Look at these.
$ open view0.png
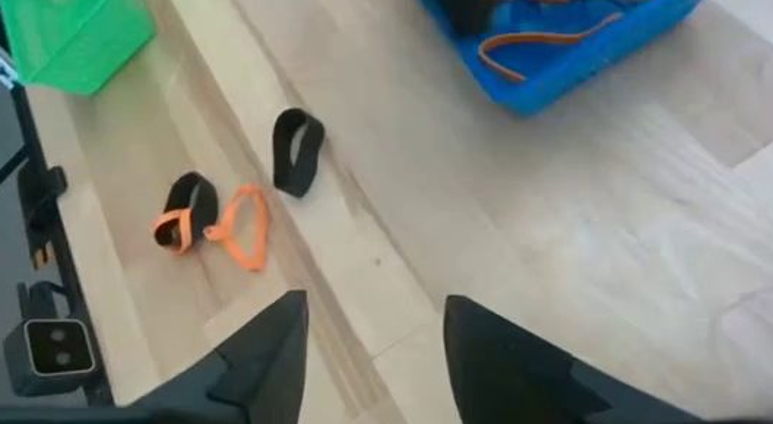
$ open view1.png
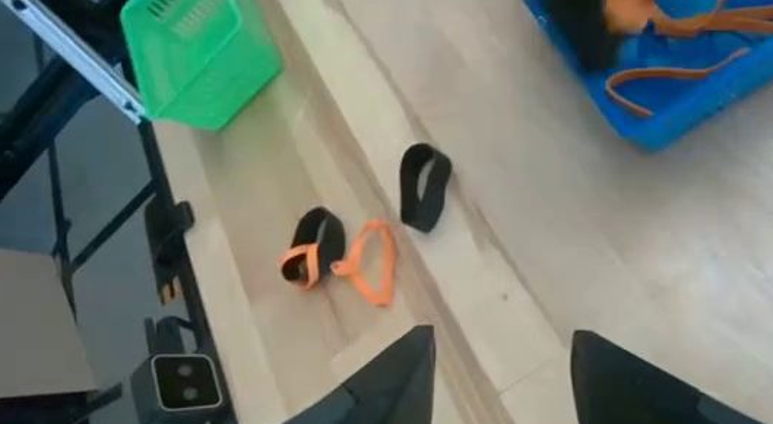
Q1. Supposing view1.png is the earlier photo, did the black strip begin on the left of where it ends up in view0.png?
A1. no

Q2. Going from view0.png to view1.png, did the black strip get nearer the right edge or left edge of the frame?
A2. right edge

